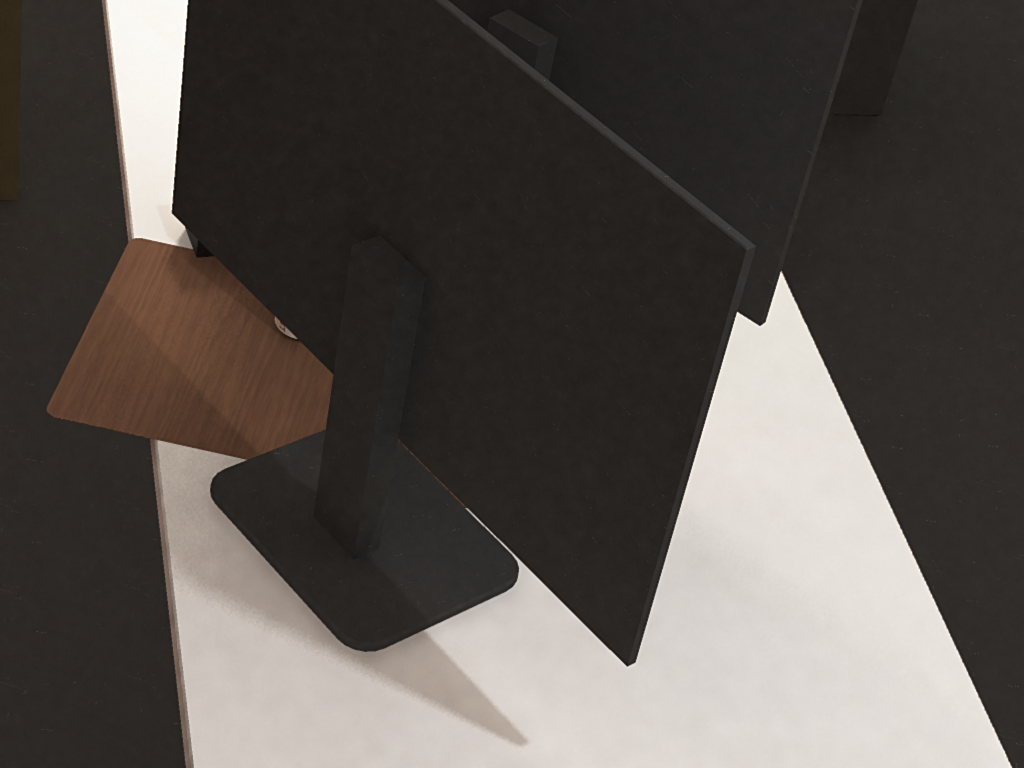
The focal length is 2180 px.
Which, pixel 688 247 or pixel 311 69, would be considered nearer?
pixel 688 247

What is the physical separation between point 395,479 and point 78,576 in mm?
1032

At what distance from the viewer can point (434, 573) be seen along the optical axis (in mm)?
1700

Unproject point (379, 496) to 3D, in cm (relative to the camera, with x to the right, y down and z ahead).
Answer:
(-10.1, 8.6, 166.8)

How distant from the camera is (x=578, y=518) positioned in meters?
1.49

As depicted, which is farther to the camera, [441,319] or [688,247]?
[441,319]

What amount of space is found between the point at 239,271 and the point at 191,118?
0.418 feet

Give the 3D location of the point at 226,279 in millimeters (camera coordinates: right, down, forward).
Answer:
(-256, -94, 1956)

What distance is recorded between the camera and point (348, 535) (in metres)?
1.69

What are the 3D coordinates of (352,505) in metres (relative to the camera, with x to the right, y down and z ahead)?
(-0.122, 0.093, 1.672)

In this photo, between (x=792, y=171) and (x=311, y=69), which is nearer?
(x=311, y=69)

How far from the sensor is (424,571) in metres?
1.70

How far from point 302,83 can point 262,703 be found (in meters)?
0.45

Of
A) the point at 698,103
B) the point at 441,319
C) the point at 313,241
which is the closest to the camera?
the point at 441,319

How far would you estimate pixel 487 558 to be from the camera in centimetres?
172.2

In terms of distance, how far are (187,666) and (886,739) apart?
530 mm

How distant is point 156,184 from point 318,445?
39.2 cm

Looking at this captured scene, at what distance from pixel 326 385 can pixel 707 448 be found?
0.33m

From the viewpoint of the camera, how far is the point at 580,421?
57.16 inches

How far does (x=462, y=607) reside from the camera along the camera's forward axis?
5.512 feet

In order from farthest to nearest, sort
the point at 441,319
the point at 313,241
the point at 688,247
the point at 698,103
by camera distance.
1. the point at 698,103
2. the point at 313,241
3. the point at 441,319
4. the point at 688,247

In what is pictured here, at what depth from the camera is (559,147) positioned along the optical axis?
1378 mm

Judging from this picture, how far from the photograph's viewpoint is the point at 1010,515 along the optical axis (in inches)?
120.91
